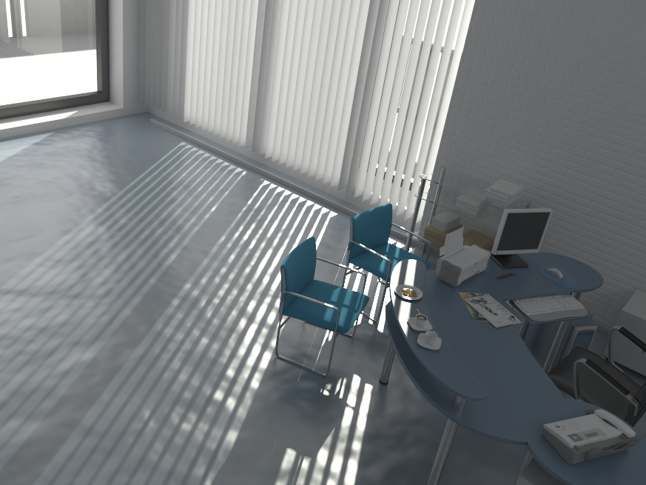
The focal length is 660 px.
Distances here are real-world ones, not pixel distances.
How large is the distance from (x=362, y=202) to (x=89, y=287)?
9.66 feet

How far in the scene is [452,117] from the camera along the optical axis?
563cm

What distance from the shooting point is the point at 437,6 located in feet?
18.3

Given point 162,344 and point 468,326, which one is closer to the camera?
point 468,326

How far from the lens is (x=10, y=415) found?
12.0ft

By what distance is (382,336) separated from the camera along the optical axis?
484 centimetres

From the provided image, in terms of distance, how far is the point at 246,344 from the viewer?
4.53m

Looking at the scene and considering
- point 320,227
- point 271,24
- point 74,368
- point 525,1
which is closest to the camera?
point 74,368

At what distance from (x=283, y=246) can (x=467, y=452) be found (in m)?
2.58

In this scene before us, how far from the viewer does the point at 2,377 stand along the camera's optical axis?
154 inches

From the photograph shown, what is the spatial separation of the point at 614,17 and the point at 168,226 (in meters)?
3.91

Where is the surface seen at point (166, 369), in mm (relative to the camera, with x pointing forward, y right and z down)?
(4185, -999, 815)

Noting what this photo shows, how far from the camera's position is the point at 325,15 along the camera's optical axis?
621cm

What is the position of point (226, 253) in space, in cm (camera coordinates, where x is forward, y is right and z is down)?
(558, -82, 9)

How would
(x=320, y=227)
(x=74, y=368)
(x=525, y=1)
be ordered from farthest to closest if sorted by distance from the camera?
(x=320, y=227) > (x=525, y=1) > (x=74, y=368)

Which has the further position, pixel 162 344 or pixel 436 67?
pixel 436 67

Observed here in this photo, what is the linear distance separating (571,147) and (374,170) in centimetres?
198

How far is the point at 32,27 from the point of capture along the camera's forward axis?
23.4ft

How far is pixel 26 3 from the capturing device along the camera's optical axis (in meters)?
6.98

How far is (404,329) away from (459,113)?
2787 mm

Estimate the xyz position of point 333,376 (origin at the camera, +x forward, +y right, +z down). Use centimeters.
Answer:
(436, 7, 89)

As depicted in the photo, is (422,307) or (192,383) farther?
(192,383)

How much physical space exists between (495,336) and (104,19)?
6186 millimetres
